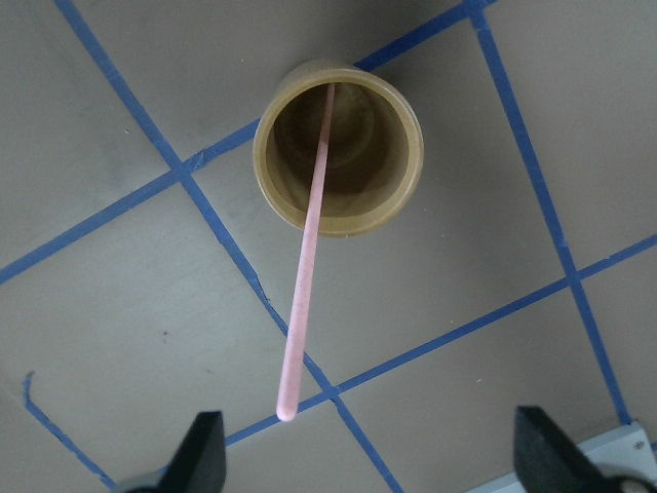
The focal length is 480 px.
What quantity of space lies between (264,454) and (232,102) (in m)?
0.335

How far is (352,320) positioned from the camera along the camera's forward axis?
417 millimetres

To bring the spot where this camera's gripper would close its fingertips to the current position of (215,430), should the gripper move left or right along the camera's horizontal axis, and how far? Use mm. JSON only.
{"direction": "left", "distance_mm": 44}

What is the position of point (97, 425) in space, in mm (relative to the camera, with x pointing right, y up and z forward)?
(-219, -168, 447)

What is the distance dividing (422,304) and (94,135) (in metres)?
0.290

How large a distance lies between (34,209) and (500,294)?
15.08 inches

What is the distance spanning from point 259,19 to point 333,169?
11.2cm

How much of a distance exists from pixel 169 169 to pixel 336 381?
0.237 m

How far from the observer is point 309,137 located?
34.0 centimetres

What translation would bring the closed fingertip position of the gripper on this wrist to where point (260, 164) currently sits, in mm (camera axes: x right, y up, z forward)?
(-46, 97, 71)

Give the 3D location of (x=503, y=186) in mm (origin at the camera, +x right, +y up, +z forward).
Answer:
(136, 47, 376)

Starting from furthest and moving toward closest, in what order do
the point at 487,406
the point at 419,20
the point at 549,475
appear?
the point at 487,406
the point at 419,20
the point at 549,475

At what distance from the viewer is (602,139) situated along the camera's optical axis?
365 mm

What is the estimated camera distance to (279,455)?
474 mm

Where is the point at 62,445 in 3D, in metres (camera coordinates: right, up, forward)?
(-0.257, -0.190, 0.454)

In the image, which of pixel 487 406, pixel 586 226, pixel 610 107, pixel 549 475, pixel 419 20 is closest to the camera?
pixel 549 475

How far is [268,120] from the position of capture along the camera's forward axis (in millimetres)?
225

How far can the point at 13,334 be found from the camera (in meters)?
0.404

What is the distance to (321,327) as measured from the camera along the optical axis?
41.8 centimetres

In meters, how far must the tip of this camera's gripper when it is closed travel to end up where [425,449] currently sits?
0.362

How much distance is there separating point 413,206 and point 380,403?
0.197m

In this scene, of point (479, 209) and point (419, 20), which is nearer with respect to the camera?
point (419, 20)

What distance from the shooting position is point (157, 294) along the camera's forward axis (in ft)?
1.301

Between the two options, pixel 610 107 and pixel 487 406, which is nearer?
pixel 610 107

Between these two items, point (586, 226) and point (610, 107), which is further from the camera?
point (586, 226)

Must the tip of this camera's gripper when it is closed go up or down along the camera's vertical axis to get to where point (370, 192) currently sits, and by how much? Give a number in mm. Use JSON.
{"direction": "up", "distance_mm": 89}

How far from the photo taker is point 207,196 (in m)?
0.366
